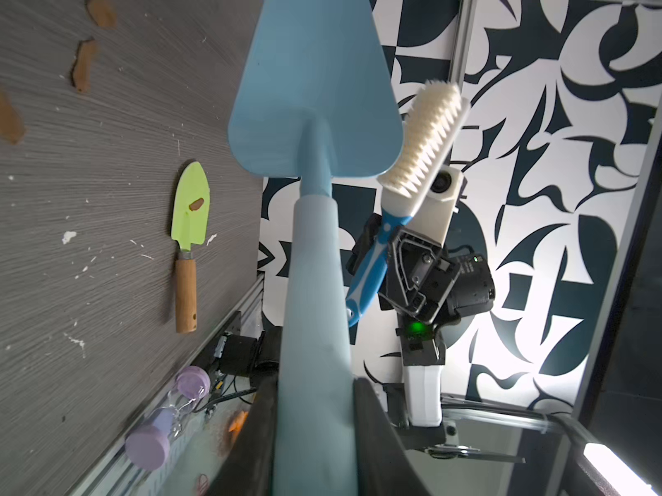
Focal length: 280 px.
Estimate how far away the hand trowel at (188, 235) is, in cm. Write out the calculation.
Physical size ≈ 19.6 cm
Endpoints: (178, 332), (196, 161)
Size in the image = √((196 - 178)² + (332 - 161)²) = 172 px
Depth = focal length · physical size / size in the image = 280 · 19.6 / 172 = 31.9 cm
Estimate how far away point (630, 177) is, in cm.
68.7
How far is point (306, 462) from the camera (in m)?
0.064
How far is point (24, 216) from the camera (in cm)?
16.7
